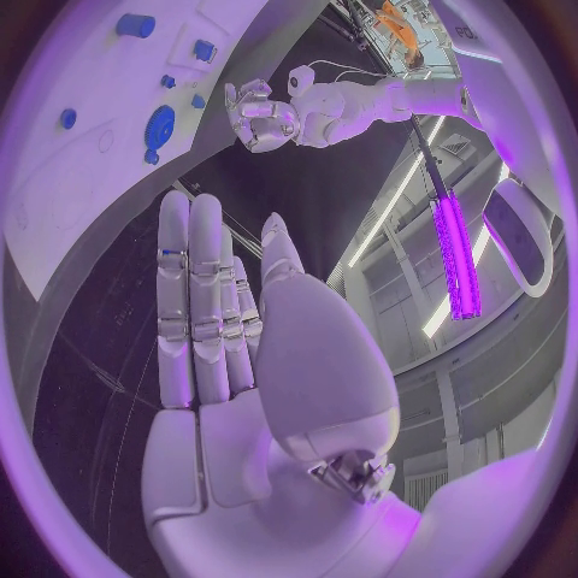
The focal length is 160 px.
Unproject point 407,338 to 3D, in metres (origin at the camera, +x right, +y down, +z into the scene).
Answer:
(1.892, 0.624, 2.011)

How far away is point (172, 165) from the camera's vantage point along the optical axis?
0.280 metres

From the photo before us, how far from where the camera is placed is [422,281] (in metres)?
2.081

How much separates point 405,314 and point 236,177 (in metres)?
2.714

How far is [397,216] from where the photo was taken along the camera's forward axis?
9.299ft

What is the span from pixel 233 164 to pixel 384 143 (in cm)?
130.8

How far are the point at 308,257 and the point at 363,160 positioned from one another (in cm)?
82.7

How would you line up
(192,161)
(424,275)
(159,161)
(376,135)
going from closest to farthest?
1. (159,161)
2. (192,161)
3. (376,135)
4. (424,275)

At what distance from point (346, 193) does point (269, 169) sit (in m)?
0.643

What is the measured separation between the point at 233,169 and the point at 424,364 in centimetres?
231.1

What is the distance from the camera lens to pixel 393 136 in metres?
1.048

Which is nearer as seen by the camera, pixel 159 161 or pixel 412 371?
pixel 159 161

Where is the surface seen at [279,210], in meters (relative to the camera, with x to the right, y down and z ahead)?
(-0.028, -0.470, 1.170)

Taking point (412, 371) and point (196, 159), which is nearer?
point (196, 159)

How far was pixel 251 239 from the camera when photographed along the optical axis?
109.9 centimetres

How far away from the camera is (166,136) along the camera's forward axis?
17.6 cm

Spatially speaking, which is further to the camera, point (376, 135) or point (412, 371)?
point (412, 371)

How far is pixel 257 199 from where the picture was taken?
1111mm

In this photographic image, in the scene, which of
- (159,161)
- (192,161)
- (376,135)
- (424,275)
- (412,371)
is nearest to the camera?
(159,161)

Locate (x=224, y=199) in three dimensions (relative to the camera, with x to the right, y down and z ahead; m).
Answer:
(-0.424, -0.510, 1.054)

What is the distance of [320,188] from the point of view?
1159mm

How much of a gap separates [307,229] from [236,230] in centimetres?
56.6

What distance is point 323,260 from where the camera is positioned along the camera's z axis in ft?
4.582
